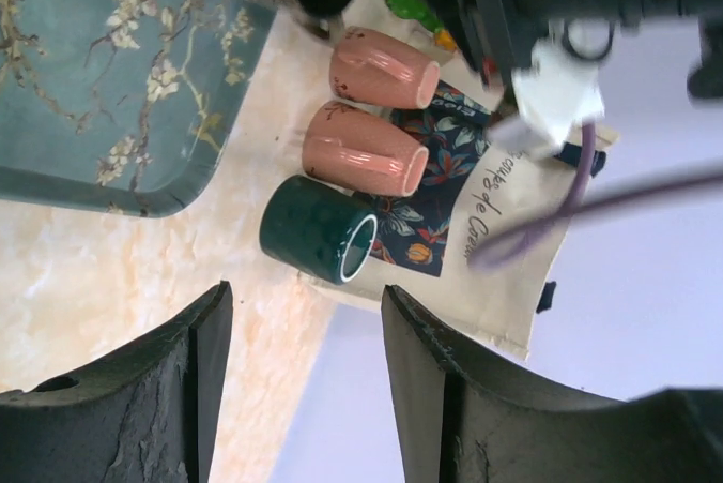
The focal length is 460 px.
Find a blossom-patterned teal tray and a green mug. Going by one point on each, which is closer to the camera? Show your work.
Blossom-patterned teal tray: pixel (57, 76), depth ~ 21.4 cm
Green mug: pixel (318, 225), depth ~ 41.4 cm
Compare the depths: 21.4 < 41.4
Closer to the camera: blossom-patterned teal tray
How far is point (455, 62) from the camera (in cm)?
55.3
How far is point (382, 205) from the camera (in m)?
0.515
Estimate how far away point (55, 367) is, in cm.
28.7
